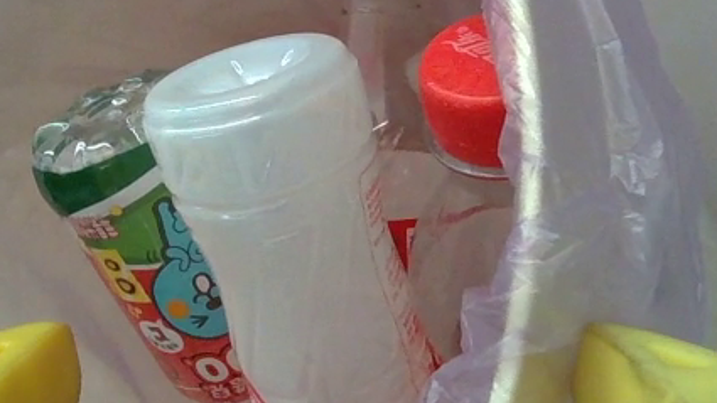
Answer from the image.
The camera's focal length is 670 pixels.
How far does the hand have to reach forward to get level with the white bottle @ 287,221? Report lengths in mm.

56 mm

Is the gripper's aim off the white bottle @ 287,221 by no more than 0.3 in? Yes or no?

No

